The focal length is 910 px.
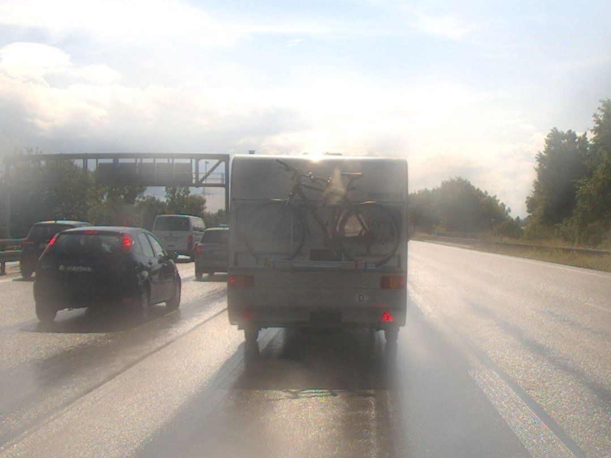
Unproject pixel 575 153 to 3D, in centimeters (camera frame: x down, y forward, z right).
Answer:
(-520, 6450, 1942)

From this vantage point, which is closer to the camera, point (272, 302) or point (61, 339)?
point (272, 302)

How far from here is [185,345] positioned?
12.0m

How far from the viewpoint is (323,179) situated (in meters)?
10.6

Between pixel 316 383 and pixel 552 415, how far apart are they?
8.22 feet

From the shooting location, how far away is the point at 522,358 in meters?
10.8

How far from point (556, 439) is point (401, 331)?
15.1 feet

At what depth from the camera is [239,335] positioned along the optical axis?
10.7 meters

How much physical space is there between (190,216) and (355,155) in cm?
3004

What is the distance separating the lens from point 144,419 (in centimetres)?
728

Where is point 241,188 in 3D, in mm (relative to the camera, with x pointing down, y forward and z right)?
(-450, 10846, -745)

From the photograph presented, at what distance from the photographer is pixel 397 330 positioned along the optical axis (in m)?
10.7

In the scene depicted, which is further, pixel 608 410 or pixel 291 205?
pixel 291 205

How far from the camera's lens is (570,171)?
213 feet

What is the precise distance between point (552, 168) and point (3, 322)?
184ft

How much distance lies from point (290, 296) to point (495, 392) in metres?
3.04

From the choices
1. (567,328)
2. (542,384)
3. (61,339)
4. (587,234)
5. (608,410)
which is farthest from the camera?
(587,234)

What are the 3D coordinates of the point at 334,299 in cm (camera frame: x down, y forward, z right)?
(78, 1069, 34)

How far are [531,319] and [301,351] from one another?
234 inches

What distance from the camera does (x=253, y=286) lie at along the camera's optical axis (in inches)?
415

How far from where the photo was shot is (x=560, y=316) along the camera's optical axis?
52.3 feet

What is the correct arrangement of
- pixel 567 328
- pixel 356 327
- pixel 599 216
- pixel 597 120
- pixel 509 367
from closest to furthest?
1. pixel 509 367
2. pixel 356 327
3. pixel 567 328
4. pixel 597 120
5. pixel 599 216

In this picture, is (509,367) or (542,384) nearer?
(542,384)
